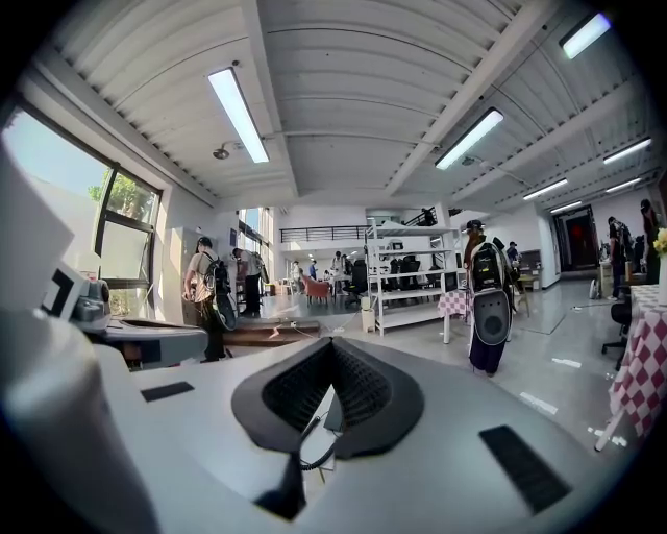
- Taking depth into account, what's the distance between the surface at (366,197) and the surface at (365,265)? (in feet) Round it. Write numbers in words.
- Five feet
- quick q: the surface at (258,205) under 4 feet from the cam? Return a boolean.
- False
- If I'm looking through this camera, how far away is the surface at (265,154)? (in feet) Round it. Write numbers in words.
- Five feet
